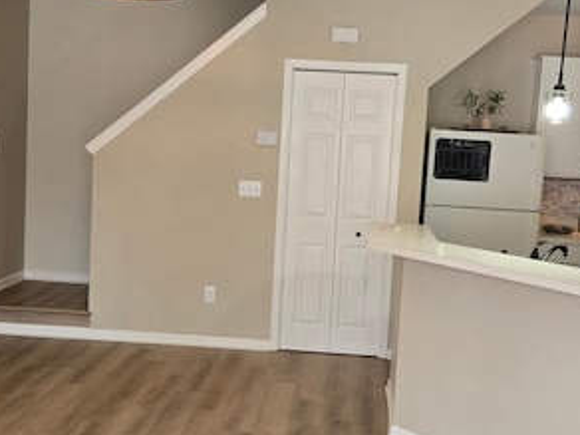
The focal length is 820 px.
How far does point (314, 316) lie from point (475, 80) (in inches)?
87.4

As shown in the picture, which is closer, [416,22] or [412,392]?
[412,392]

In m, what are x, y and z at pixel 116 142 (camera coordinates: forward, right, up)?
(5.76, -1.21, 0.52)

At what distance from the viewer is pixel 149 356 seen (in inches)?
219

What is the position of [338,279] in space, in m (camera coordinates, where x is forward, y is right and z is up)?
(5.76, 0.34, -0.43)

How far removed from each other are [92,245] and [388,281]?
6.90 ft

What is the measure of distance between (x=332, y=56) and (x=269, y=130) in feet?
2.16

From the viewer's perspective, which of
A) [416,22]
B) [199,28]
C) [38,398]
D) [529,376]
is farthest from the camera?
[199,28]

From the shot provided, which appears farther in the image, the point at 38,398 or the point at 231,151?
the point at 231,151

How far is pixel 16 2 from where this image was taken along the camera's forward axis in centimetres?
643

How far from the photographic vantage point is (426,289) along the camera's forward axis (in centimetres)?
408

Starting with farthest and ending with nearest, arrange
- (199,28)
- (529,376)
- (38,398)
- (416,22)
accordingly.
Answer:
(199,28) > (416,22) > (38,398) > (529,376)

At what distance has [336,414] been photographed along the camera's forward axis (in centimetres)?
460

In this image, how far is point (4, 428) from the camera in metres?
4.17

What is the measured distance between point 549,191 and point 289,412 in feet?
9.84

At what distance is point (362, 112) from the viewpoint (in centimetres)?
564

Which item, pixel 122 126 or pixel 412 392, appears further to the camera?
pixel 122 126

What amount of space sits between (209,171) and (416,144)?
1.44 metres

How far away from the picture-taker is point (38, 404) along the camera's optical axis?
454 cm

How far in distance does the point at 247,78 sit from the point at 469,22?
1.54m

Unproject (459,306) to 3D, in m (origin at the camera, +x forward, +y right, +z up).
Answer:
(3.92, 0.82, -0.43)

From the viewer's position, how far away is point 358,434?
4309mm

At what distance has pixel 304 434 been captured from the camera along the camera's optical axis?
426 centimetres
